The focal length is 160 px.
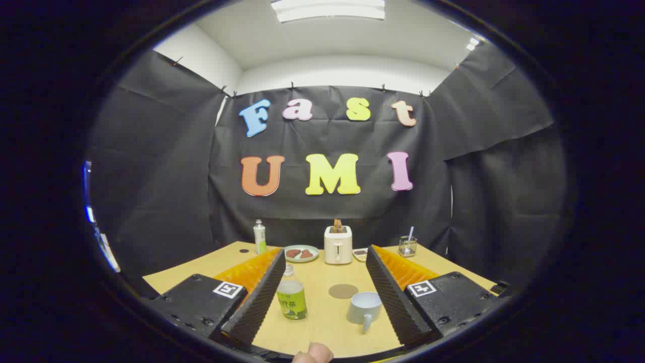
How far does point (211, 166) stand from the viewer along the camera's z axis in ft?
3.22

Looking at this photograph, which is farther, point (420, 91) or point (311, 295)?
point (420, 91)

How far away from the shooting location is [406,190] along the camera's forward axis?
1.01 metres

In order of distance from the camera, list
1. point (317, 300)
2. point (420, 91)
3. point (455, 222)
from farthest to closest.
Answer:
point (420, 91), point (455, 222), point (317, 300)

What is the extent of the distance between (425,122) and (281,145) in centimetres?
117.3

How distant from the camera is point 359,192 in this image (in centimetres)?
101.1

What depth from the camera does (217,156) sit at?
3.271 feet

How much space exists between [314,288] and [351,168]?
2.724 ft

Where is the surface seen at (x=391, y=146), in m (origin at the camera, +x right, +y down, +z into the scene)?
(0.461, -0.310, 1.066)

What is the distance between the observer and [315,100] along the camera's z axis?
1.14 meters

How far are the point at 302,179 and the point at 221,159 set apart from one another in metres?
0.65

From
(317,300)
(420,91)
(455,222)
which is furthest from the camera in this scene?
(420,91)

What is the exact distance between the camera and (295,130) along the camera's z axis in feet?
3.59

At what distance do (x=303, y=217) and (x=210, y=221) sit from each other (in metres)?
0.71

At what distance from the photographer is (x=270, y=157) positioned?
1.06m

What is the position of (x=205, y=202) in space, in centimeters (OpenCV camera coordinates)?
(-87.3, 14.4, 91.6)

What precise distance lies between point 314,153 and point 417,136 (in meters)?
0.80

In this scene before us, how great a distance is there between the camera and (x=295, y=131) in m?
1.09

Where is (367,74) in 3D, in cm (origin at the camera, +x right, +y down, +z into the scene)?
(39.2, -123.6, 119.5)

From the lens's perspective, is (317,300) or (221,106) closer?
(317,300)

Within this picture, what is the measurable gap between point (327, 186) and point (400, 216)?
0.54m

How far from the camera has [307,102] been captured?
1128 mm
